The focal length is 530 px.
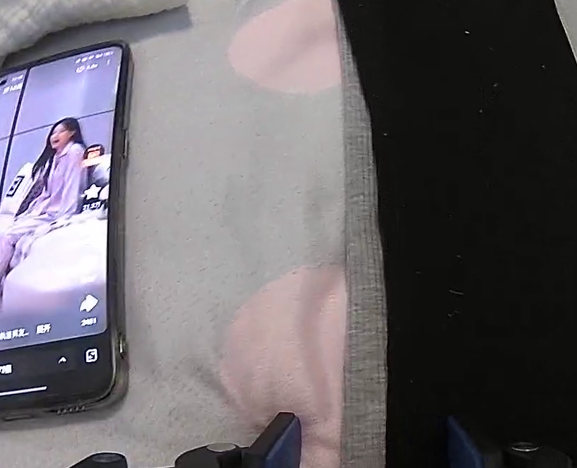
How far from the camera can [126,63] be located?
8.71 inches

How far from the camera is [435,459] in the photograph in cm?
14.7

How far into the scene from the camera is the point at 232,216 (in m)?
0.19

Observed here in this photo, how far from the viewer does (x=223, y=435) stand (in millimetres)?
153

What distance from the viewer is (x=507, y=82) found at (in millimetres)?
224

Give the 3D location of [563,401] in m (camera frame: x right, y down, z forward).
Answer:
(0.093, 0.056, 0.156)

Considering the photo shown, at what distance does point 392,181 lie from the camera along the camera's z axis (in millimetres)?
193

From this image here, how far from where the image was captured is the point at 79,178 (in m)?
0.19

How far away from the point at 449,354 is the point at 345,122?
10.3cm

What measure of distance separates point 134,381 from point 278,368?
0.05 m

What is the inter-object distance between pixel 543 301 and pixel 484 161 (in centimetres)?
6.2

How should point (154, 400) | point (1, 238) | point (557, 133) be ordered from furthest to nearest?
point (557, 133) → point (1, 238) → point (154, 400)

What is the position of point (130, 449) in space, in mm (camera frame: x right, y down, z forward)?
(-51, 65, 150)

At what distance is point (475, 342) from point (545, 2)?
22.2 centimetres

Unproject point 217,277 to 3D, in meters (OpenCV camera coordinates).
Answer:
(-0.024, 0.014, 0.179)

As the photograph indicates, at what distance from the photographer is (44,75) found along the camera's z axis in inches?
8.62

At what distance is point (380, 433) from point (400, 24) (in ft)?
0.59

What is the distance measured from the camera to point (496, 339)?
166 millimetres

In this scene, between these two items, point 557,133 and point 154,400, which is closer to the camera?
point 154,400

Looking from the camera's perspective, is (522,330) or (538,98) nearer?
(522,330)

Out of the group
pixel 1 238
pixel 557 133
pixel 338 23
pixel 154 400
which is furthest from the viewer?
pixel 338 23

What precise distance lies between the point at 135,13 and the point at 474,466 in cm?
23.4

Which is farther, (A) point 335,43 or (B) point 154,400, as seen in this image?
(A) point 335,43
